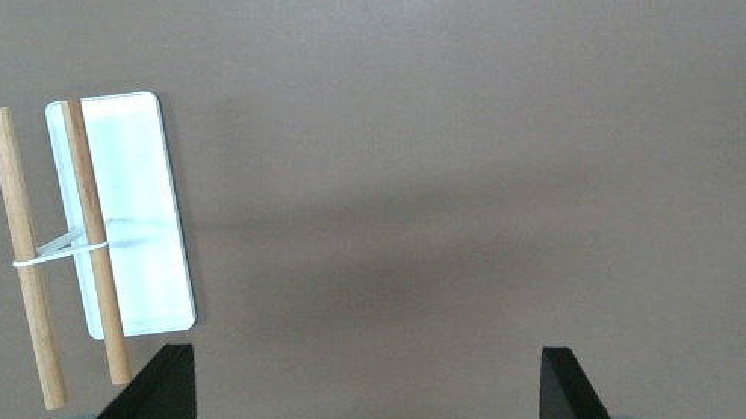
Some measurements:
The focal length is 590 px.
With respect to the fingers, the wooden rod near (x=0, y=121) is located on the left.
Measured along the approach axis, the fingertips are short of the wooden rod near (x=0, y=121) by 27.2 cm.
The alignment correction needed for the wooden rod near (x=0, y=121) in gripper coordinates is 29.2 cm left and 5.0 cm up.
